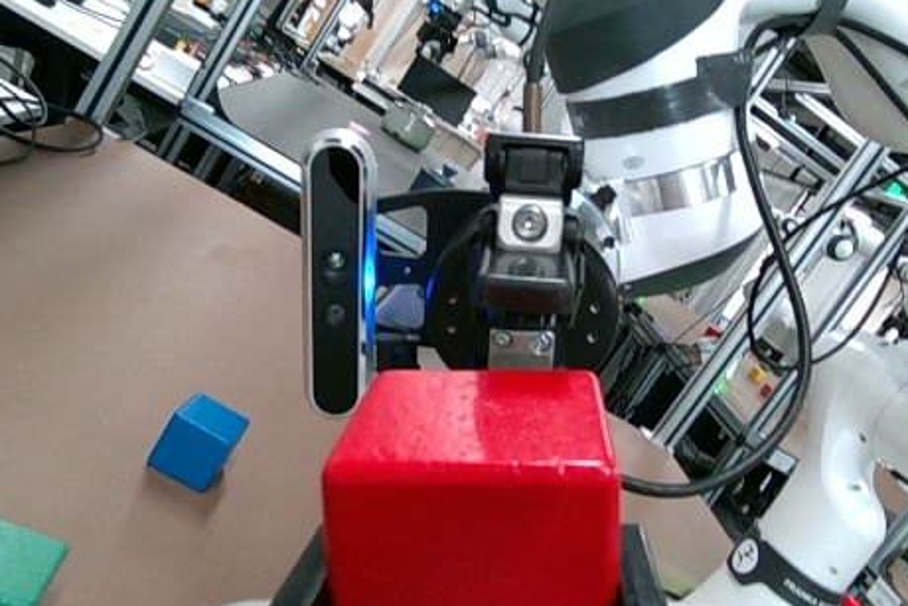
> A person stands opposite the camera, facing it. Is 'reach left from the blue block located at (x=202, y=433)' the right advice for getting the red block located at (x=470, y=482)?
yes
> If something struck the blue block located at (x=202, y=433) on its left as seen in the photo, would the blue block located at (x=202, y=433) move toward the middle or the edge of the frame?
the middle
